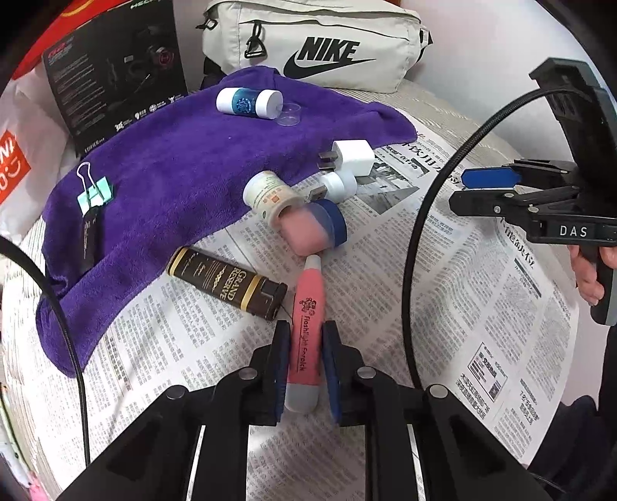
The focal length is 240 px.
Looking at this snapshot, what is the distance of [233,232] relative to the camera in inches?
6.24

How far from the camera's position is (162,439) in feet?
0.14

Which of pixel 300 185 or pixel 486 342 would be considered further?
pixel 300 185

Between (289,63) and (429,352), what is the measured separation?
0.38m

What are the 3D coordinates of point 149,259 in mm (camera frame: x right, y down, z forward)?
(-98, -5, 126)

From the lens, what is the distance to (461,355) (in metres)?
0.12

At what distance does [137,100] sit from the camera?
0.23 metres

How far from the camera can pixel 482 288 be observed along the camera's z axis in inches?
5.45

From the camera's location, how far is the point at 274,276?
0.472 feet

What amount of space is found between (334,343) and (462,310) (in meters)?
0.10

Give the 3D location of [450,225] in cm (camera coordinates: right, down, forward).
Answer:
(11.8, -3.4, 16.5)

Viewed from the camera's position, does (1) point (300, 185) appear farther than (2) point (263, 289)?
Yes

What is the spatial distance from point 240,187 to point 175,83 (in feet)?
1.03

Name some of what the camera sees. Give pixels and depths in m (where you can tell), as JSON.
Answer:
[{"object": "white plug", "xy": [353, 154], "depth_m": 0.168}, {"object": "clear cup", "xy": [289, 115]}, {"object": "black pen", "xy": [90, 239]}, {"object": "dark brown lighter", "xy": [228, 283], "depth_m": 0.130}, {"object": "green clip", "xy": [94, 195]}, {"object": "purple towel", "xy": [174, 162], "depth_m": 0.194}]

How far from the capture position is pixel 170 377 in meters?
0.11

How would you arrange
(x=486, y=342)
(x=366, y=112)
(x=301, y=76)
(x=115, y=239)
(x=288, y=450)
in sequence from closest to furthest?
(x=288, y=450) < (x=486, y=342) < (x=115, y=239) < (x=366, y=112) < (x=301, y=76)

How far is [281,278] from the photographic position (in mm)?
143

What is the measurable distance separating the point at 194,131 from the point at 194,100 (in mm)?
57
